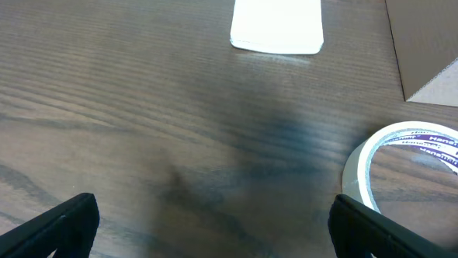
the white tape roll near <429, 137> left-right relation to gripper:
Right.
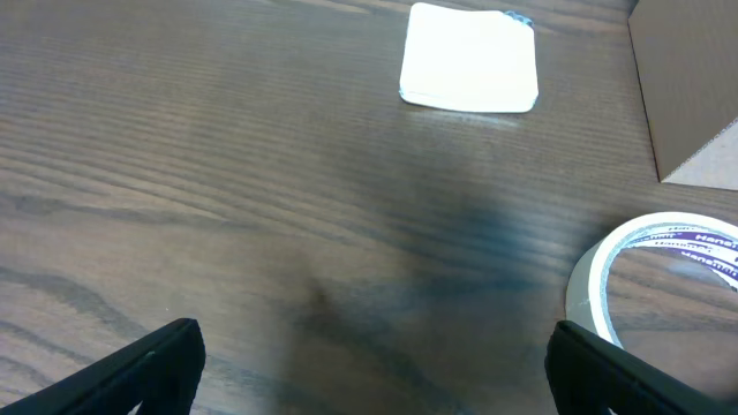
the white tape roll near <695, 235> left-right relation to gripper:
Right.
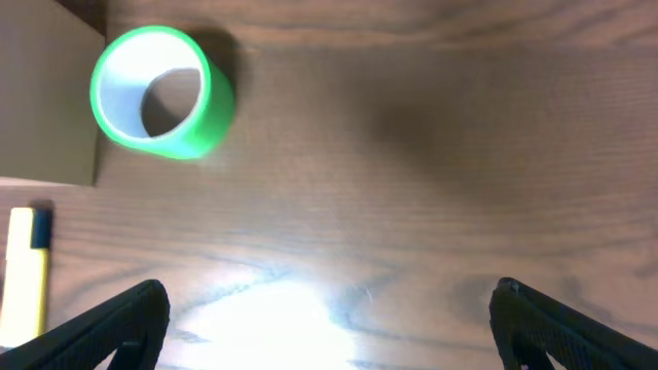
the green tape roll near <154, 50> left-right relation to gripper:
Left.
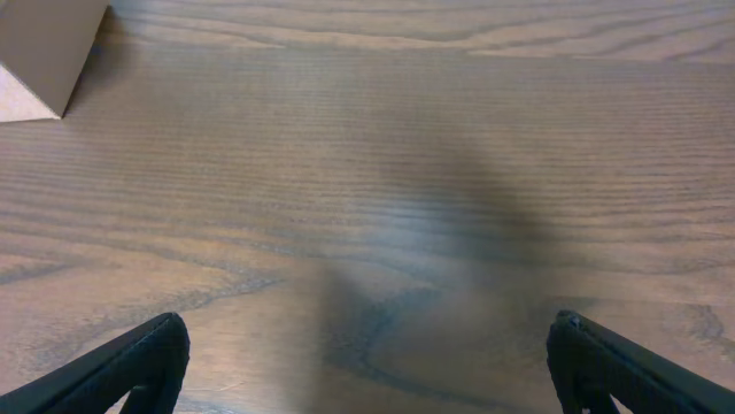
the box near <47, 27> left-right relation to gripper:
Left.
